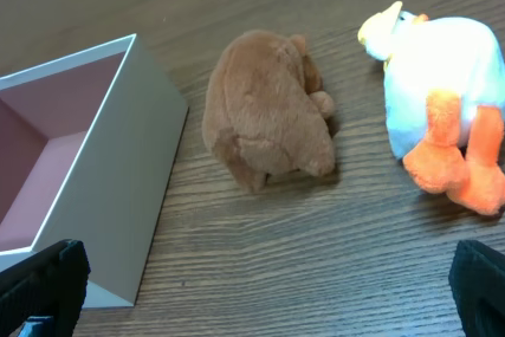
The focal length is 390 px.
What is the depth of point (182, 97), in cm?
40.0
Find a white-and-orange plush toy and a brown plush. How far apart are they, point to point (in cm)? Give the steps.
White-and-orange plush toy: at (450, 92), depth ≈ 20.2 cm
Brown plush: at (265, 134), depth ≈ 23.3 cm
Offset across the image ≈ 10.0 cm
Depth offset = 23.3 − 20.2 = 3.1 cm
Straight-line distance = √(offset across the image² + depth offset²) = √(10.0² + 3.1²) = 10.5 cm
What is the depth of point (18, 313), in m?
0.072
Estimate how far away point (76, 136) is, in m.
0.422
